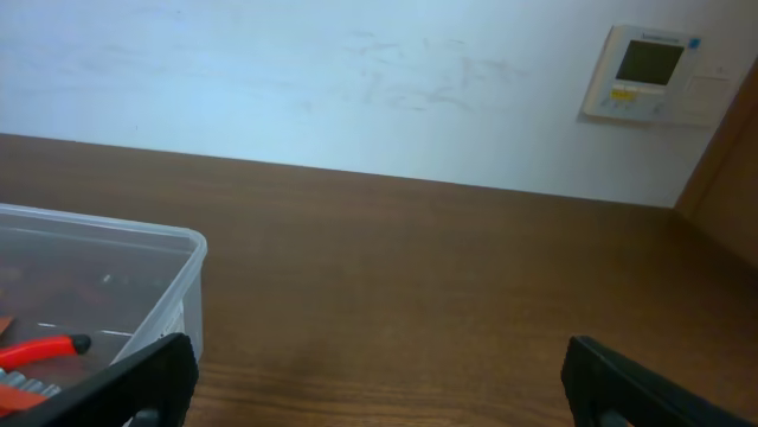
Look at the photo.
the red handle near [36, 350] side relative to gripper (left/right) - left
gripper lateral delta to the box near [101, 273] - left by 195 millimetres
the red handle near [36, 350] approach depth from fingertips - 124 millimetres
the box near [101, 273] approach depth from fingertips - 154 millimetres
